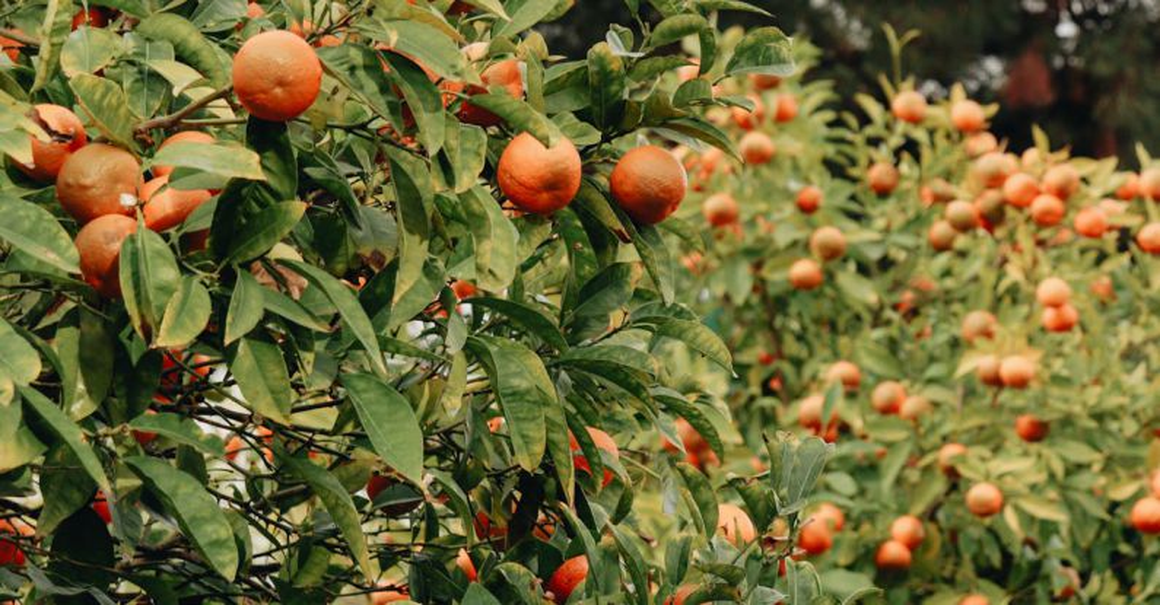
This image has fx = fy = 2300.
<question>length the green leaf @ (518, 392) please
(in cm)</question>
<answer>9 cm</answer>
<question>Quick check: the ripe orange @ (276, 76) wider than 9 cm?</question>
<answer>nope</answer>
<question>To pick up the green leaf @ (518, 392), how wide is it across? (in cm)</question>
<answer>4 cm</answer>
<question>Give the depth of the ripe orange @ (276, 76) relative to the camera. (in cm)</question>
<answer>146 cm</answer>
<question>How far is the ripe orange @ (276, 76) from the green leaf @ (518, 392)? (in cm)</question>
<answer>29 cm</answer>
